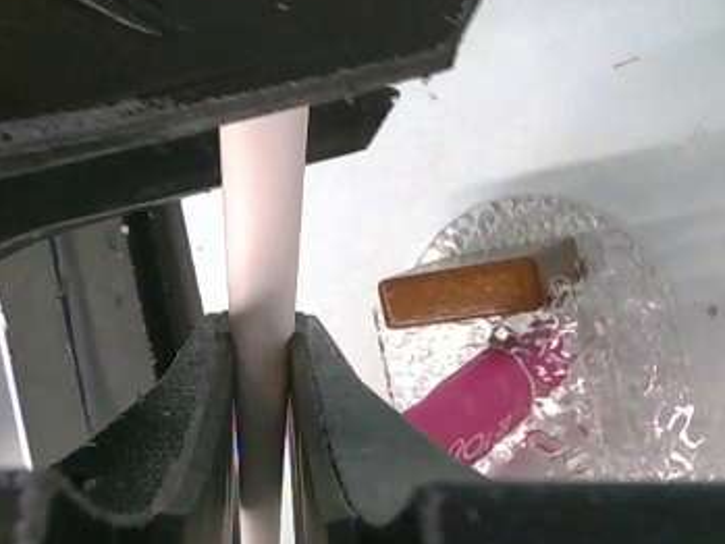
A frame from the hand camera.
Work out how much farther the slim white plastic toothbrush at pixel (264, 202) lies from the camera than the point at (30, 526) does. Roughly 8 cm
What's the camera's distance to the point at (613, 7)? Roughly 34 cm
Estimate the camera's range to the point at (613, 459). Roughly 36 cm
What's the depth of the point at (638, 424) in this frame? Roughly 35 cm
